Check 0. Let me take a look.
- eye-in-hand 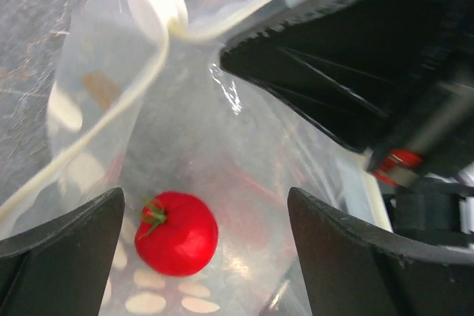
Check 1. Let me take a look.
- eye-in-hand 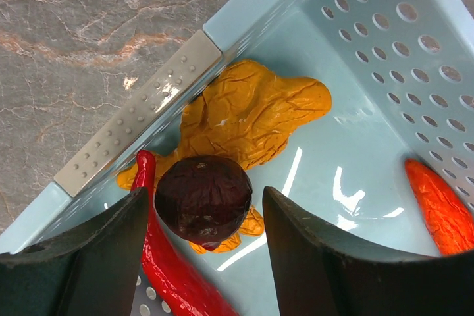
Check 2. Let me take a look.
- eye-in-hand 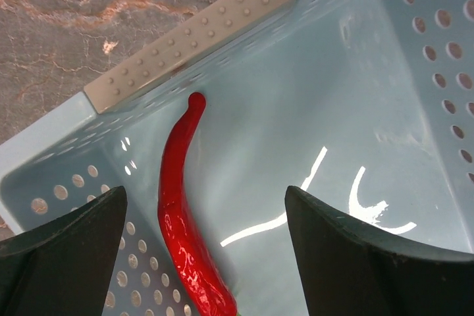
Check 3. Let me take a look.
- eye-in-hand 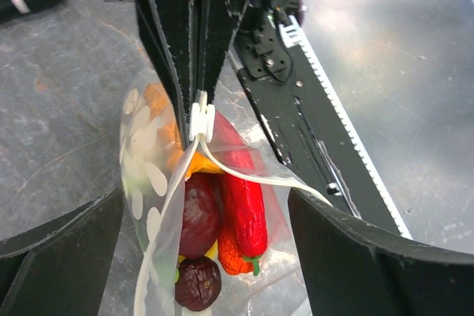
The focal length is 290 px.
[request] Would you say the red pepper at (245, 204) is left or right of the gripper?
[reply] right
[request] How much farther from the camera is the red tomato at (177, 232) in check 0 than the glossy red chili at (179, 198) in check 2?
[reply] 7.9cm
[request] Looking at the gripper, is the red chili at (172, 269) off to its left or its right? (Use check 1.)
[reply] left
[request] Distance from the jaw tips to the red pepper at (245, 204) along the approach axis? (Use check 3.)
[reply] 4.5cm
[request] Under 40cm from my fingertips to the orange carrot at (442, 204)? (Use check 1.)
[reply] yes
